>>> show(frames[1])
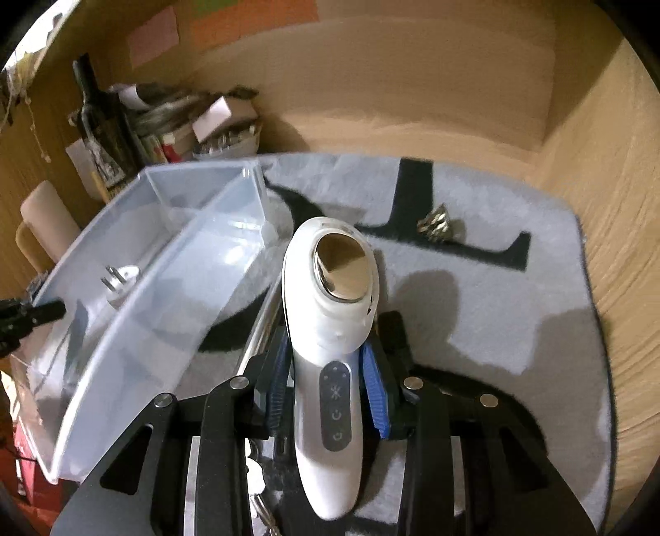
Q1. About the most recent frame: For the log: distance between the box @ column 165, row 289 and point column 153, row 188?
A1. 18.3 cm

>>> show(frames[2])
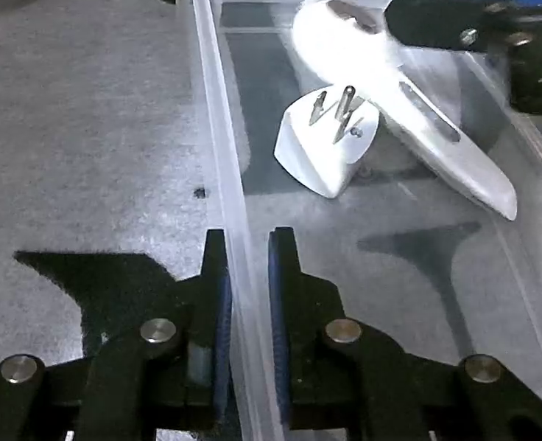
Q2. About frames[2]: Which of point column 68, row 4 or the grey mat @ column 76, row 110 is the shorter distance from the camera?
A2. the grey mat @ column 76, row 110

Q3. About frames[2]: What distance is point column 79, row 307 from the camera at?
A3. 15.8 cm

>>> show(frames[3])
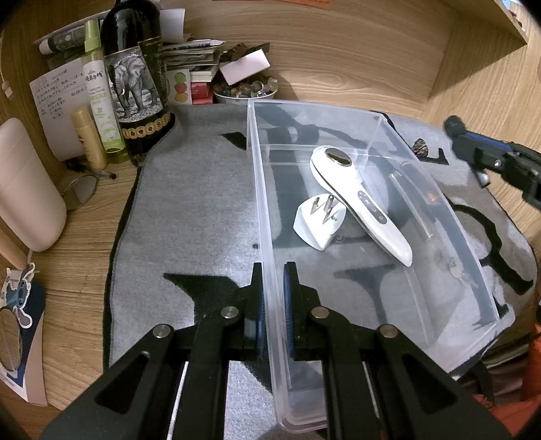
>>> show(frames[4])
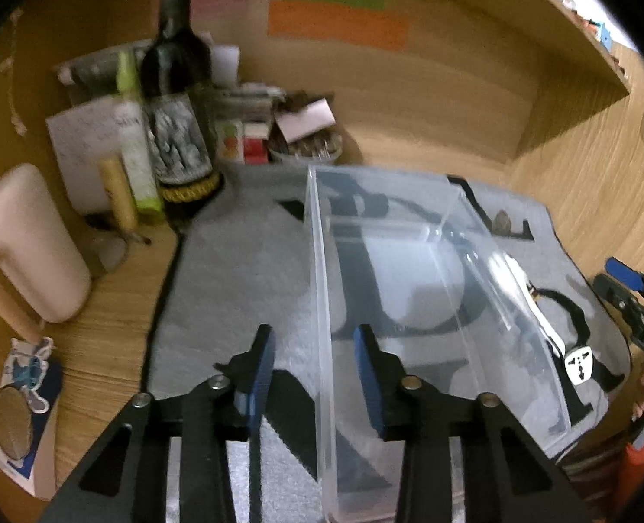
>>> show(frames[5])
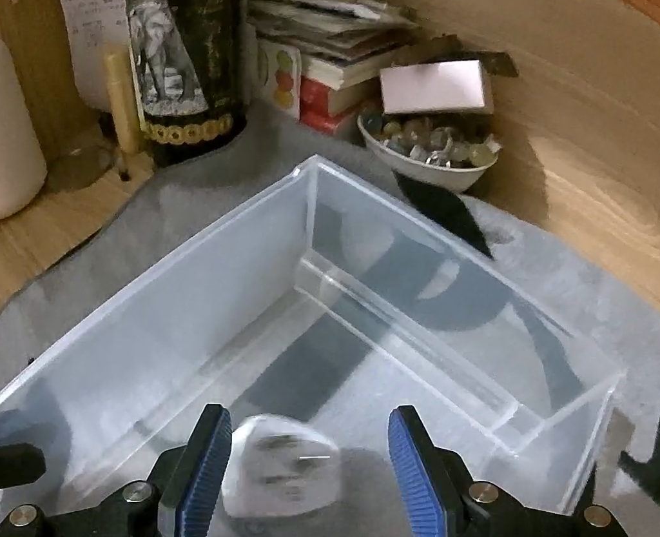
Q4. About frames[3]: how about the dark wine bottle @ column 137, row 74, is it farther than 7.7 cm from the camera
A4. yes

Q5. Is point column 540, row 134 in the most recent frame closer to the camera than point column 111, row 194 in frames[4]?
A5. no

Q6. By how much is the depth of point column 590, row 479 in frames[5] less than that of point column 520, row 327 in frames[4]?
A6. 6.7 cm

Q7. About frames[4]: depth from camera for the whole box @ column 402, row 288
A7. 24.6 cm

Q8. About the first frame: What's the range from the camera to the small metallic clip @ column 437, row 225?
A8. 18.9 cm

